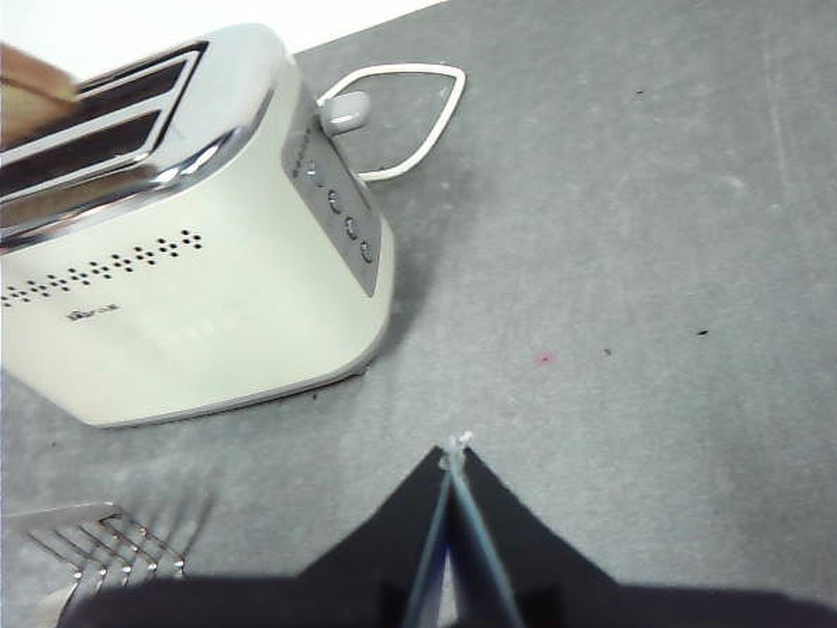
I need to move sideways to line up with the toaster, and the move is 13 centimetres left.
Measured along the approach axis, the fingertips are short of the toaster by 19 centimetres.
